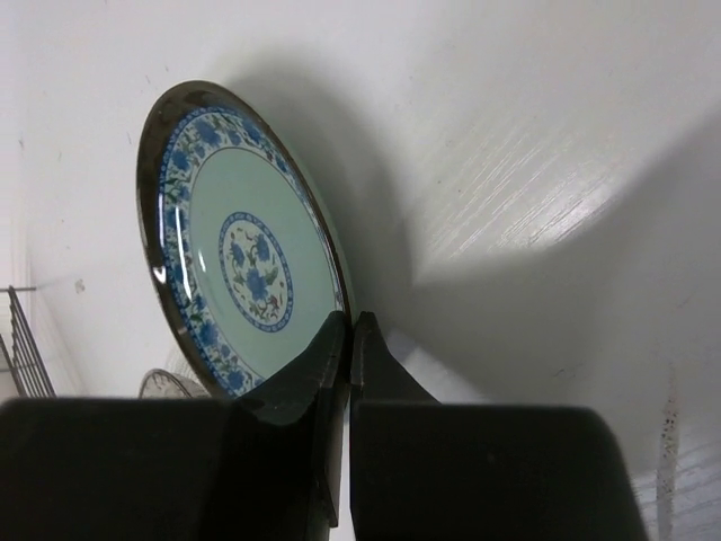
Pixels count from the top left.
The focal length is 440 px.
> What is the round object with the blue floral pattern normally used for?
Serving food.
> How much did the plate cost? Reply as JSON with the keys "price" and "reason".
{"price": null, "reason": "The photo doesn't show what the plate cost, so I can't tell."}
> Where along the depth axis is the surface at (59, 206), counting from the camera (centimetres)? Just the number.
39.2
> How far is the surface at (59, 206) to the teal-blue plate @ (242, 254) (centimetres)? Just the number.
30.6
> Does the surface at (169, 71) lie farther from the camera than the surface at (357, 292)? True or false?
true
> How far into the scene is the teal-blue plate @ (242, 254), counting from the camera (centimetres)? Just the number.
19.0
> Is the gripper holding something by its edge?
Yes, it is.
